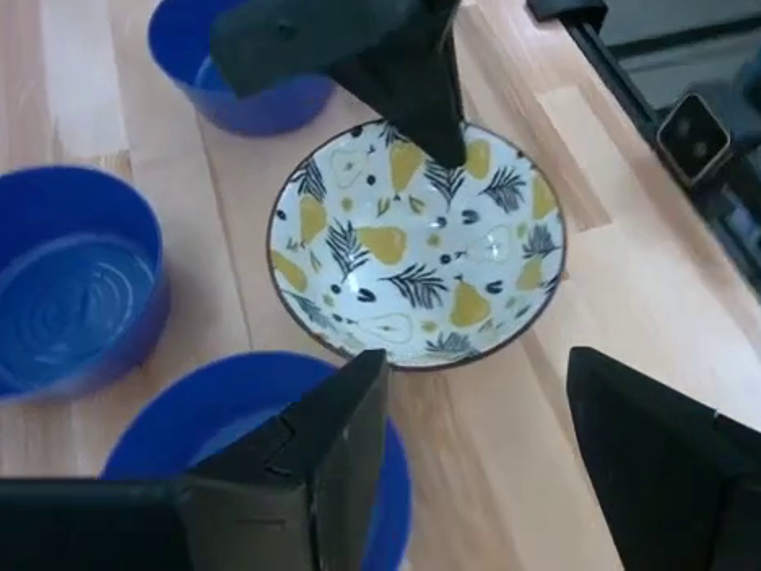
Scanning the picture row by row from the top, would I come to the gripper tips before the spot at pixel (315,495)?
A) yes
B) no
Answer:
A) yes
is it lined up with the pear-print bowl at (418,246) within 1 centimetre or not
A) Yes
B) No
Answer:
B) No
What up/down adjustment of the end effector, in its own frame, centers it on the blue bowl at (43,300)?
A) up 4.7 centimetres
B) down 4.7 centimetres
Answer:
B) down 4.7 centimetres
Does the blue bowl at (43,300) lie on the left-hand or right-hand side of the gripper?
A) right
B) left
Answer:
B) left
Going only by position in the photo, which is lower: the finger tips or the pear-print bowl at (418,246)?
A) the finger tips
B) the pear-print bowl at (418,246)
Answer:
A) the finger tips
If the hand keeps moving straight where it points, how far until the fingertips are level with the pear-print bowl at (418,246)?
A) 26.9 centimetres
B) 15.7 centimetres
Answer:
B) 15.7 centimetres
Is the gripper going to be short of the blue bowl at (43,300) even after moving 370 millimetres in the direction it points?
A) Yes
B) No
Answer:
B) No
